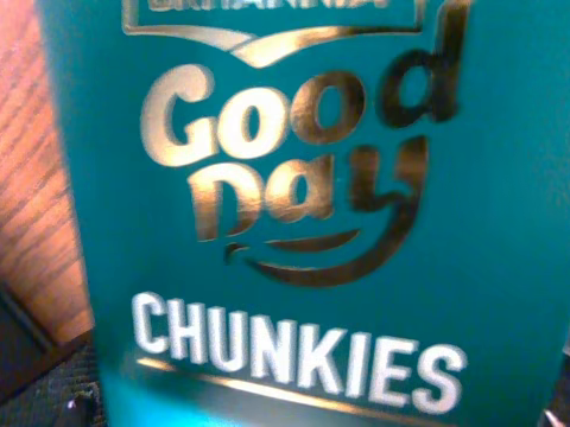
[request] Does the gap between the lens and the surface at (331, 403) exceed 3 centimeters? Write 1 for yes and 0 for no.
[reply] 1
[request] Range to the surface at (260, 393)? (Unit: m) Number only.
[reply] 0.065
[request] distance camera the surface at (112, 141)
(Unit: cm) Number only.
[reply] 5.9
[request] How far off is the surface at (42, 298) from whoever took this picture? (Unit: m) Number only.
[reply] 0.139
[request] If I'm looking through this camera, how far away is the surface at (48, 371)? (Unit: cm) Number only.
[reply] 7.1
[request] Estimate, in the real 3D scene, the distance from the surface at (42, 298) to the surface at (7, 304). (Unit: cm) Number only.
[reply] 1.2
